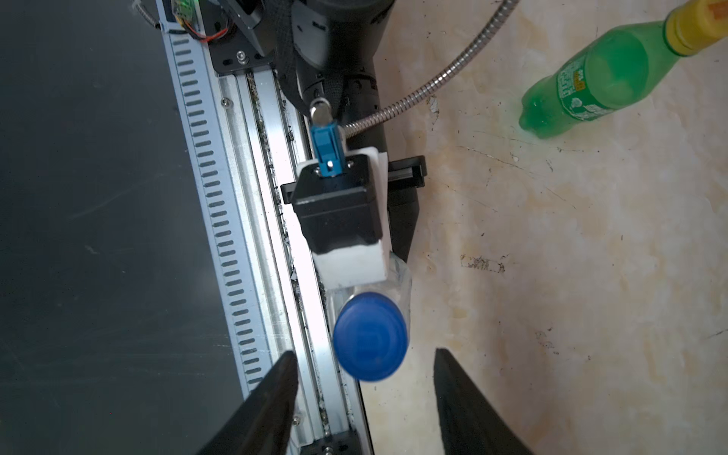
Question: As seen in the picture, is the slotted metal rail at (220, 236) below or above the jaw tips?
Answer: Above.

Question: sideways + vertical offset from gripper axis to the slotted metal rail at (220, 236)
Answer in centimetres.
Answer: Left 17.1 cm and down 5.6 cm.

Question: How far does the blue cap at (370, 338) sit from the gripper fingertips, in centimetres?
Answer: Roughly 1.0 cm.

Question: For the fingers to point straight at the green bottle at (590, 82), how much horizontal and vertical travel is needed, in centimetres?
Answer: Right 19.0 cm and up 9.1 cm.

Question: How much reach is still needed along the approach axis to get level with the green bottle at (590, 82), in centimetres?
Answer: Roughly 18.4 cm.

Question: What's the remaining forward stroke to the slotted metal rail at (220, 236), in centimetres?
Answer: Roughly 19.3 cm.

